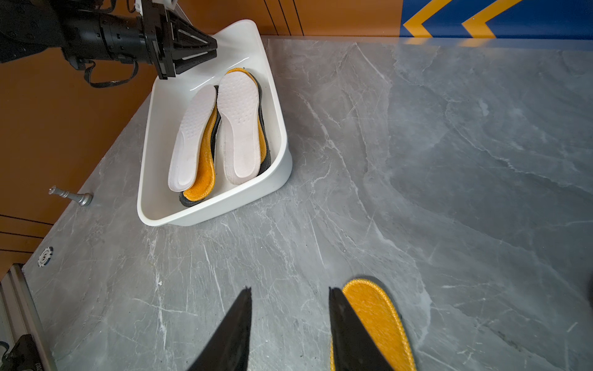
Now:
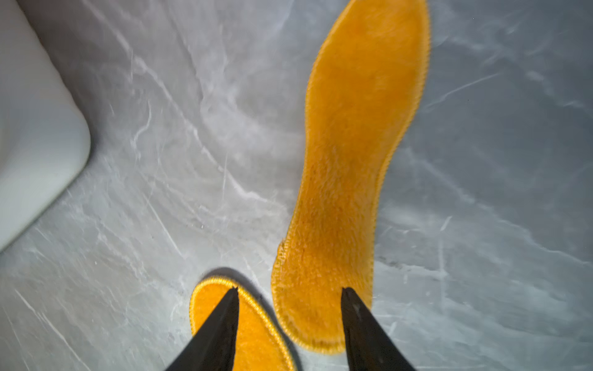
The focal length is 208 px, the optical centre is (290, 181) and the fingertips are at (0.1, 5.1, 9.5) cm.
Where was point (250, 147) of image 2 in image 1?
[394, 210]
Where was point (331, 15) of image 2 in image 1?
[471, 148]
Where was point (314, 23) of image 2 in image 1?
[458, 149]
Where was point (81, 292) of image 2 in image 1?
[244, 263]
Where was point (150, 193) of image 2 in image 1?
[313, 216]
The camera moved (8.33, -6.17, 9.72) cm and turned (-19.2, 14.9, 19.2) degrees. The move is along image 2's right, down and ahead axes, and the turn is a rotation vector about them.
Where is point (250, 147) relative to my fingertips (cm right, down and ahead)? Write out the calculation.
Match in image 1: (394, 210)
Lens distortion: small
With the camera's turn undone = (394, 210) rotated by (19.2, -14.9, -19.2) degrees = (328, 116)
Disparity in x = 328 − 250 = 78 px
Pixels from centre = 328 − 290 = 38 px
Depth = (focal length × move right − pixels from centre × move ahead) ÷ disparity = (208 × 8.33 − 38 × 9.72) ÷ 78 = (1732.64 − 369.36) ÷ 78 = 1363.28 ÷ 78 = 17.5 cm
Right of the camera ≈ -3.4 cm
Down from the camera ≈ -2.6 cm
From the fingertips = (right, down, depth) − fingertips = (-3.4, -2.6, 17.5) − (0.1, 5.1, 9.5) = (-3.5, -7.7, 8.0) cm
If I closed now, would that point be between the fingertips? no
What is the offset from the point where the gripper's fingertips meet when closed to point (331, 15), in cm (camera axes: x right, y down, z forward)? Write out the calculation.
Match in image 1: (471, 148)
Lens distortion: small
With the camera's turn undone = (471, 148) rotated by (19.2, -14.9, -19.2) degrees = (381, 32)
Disparity in x = 381 − 331 = 50 px
Pixels from centre = 381 − 290 = 91 px
Depth = (focal length × move right − pixels from centre × move ahead) ÷ disparity = (208 × 8.33 − 91 × 9.72) ÷ 50 = (1732.64 − 884.52) ÷ 50 = 848.12 ÷ 50 = 17.0 cm
Right of the camera ≈ 3.4 cm
Down from the camera ≈ -12.7 cm
From the fingertips = (right, down, depth) − fingertips = (3.4, -12.7, 17.0) − (0.1, 5.1, 9.5) = (3.3, -17.8, 7.5) cm
If I closed now, would that point be between the fingertips? no
